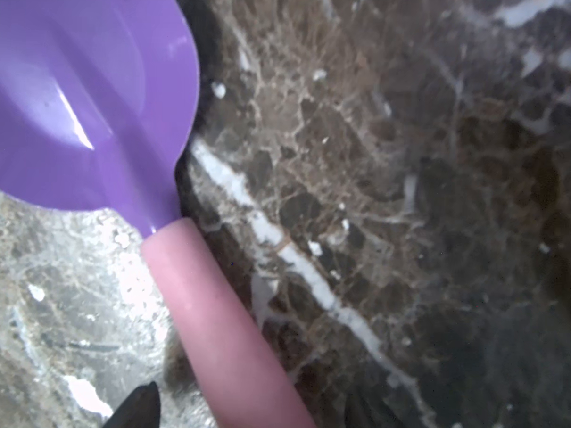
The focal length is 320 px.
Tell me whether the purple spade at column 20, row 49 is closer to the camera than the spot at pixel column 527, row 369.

Yes

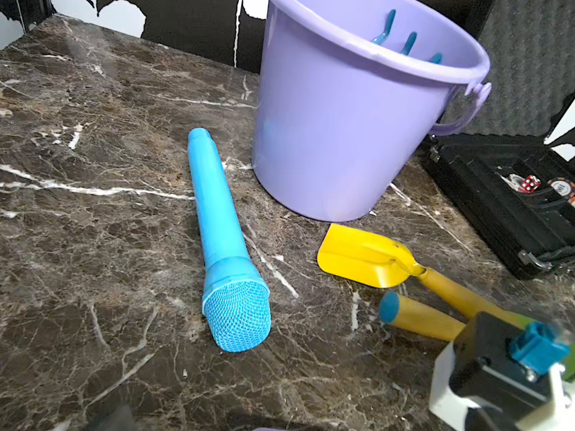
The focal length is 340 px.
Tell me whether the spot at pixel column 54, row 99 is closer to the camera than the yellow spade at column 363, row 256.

No

